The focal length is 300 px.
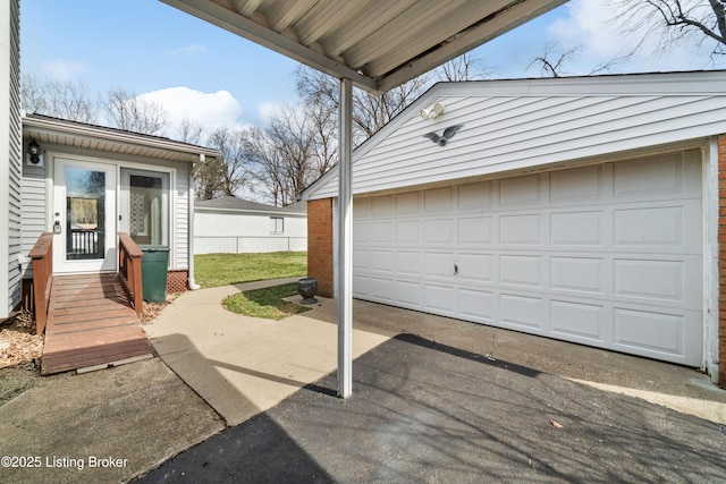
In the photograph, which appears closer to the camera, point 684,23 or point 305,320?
point 305,320

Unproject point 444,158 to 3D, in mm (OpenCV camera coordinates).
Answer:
(1367, -1414, 5117)

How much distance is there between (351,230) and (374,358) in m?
1.76

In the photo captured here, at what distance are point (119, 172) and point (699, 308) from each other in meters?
9.46

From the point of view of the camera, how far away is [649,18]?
11.1 m

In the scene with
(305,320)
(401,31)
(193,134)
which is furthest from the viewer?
(193,134)

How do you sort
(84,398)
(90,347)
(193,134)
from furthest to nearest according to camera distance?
(193,134) → (90,347) → (84,398)

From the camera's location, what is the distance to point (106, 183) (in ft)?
20.2

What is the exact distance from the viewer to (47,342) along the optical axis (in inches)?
144

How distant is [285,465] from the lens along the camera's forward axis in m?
1.99

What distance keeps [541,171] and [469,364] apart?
3.01 metres

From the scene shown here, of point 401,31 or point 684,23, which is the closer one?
point 401,31

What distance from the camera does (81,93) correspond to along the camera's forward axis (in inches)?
723

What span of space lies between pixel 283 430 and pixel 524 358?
2929 millimetres

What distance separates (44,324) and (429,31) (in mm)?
5948

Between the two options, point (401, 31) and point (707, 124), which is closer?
point (401, 31)

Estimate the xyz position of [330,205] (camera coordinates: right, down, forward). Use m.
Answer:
(-0.76, -0.85, 7.11)

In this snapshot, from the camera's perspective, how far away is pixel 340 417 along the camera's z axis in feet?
8.24

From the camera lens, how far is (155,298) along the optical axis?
19.9 feet

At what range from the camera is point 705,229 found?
3246 mm

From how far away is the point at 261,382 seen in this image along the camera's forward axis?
3.08 metres

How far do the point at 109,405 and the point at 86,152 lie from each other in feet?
18.1

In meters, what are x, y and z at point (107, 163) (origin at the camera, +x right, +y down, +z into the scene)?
(-5.18, -1.59, 6.15)
